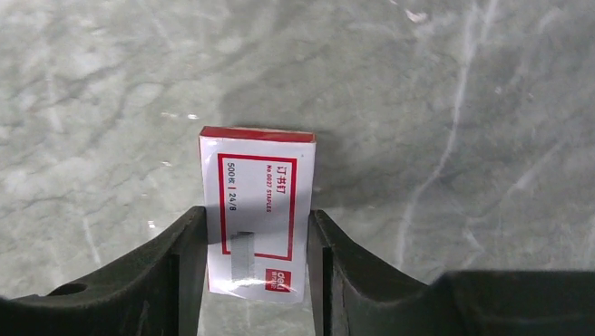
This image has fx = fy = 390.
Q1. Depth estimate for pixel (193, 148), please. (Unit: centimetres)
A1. 15.6 centimetres

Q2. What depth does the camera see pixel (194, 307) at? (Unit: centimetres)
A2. 10.8 centimetres

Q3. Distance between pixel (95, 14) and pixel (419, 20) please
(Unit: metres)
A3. 0.113 metres

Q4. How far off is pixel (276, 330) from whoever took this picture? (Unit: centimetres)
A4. 19.0 centimetres

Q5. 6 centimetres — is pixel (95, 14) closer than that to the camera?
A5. no

